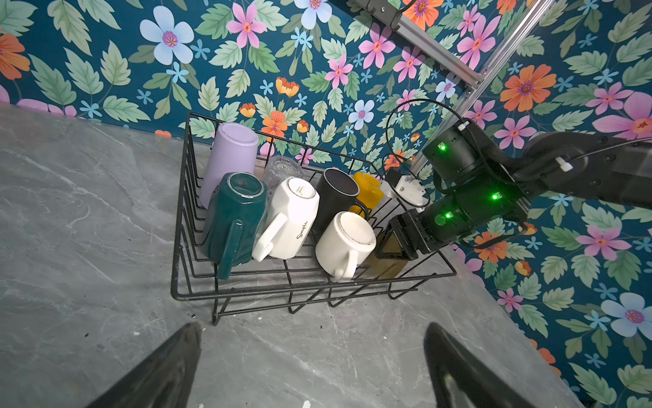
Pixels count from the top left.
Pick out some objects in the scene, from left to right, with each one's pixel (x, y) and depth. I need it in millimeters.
1. lavender cup: [235, 145]; 330 mm
2. dark teal mug: [236, 209]; 281 mm
3. clear glass: [278, 168]; 403 mm
4. white mug: [292, 208]; 326 mm
5. black mug: [337, 191]; 418 mm
6. white mug: [348, 239]; 361 mm

